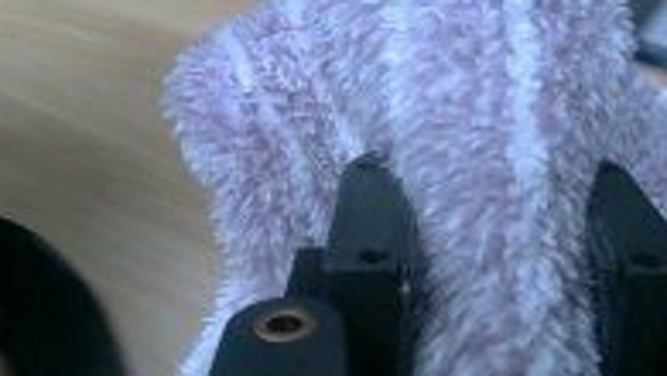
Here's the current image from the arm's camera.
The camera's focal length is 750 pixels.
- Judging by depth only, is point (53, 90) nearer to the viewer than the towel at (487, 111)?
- no
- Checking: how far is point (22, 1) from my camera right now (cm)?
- 51.6cm
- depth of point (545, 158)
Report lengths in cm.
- 9.2cm
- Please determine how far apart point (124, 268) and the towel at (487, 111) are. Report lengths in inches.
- 10.4in
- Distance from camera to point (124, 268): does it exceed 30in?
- no
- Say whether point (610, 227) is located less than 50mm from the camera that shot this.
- no
